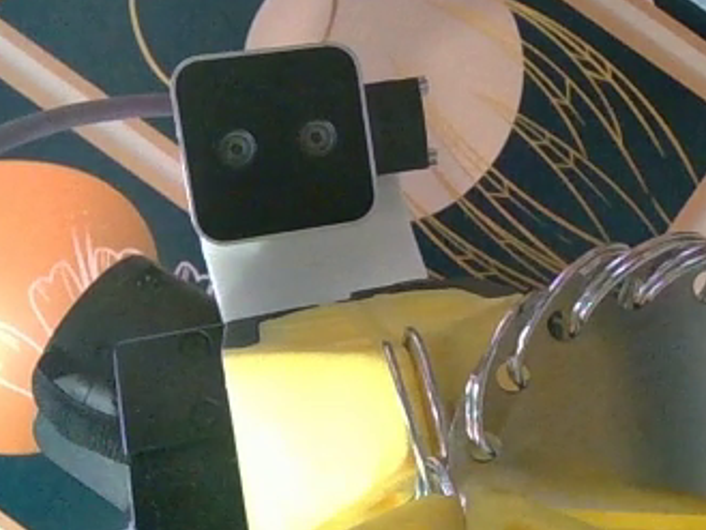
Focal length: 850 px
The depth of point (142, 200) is 0.776 m.
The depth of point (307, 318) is 0.155 m.
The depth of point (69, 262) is 0.782 m.
